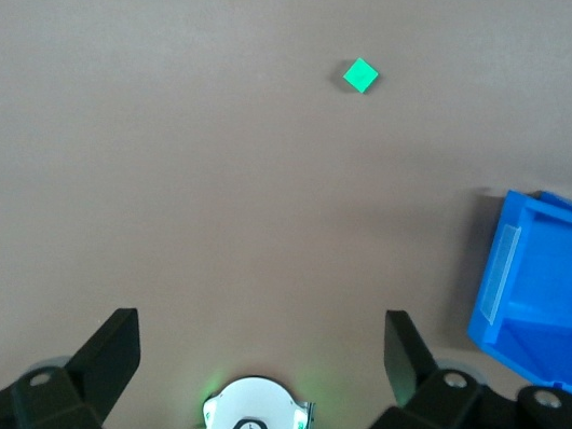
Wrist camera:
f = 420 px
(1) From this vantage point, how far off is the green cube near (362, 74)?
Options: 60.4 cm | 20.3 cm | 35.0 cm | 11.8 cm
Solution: 60.4 cm
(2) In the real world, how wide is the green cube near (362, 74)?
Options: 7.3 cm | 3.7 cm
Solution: 3.7 cm
